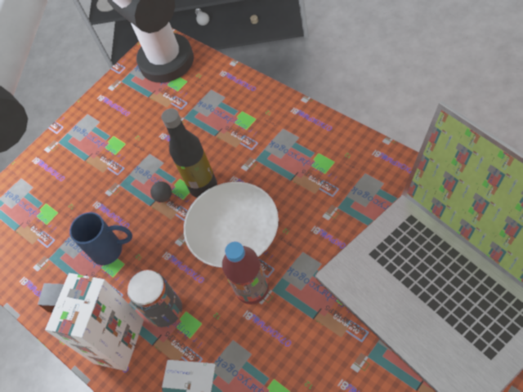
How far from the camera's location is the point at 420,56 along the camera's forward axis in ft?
7.633

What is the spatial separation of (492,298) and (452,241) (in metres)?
0.119

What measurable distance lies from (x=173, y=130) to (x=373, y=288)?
1.439 ft

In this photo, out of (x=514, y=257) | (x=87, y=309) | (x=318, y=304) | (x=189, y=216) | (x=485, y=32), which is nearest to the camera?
(x=87, y=309)

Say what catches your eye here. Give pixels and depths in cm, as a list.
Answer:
- bowl [230, 220]: 118.4 cm
- ball [161, 192]: 120.2 cm

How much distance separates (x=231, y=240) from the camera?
116.2 cm

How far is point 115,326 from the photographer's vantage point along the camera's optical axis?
100.9cm

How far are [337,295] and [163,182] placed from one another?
16.09 inches

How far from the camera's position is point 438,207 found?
3.567 ft

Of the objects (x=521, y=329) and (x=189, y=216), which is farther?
(x=189, y=216)

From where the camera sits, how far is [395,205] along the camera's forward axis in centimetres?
113.4

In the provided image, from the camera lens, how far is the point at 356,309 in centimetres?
104.6

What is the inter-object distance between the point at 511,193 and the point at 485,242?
4.46 inches

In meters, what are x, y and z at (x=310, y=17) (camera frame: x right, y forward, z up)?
(0.203, 2.525, 0.733)

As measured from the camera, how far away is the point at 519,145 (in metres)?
2.063

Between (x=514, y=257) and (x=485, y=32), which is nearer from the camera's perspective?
(x=514, y=257)

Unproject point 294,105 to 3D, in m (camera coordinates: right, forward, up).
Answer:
(0.070, 1.306, 0.192)

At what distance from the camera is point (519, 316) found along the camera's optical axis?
0.995 meters
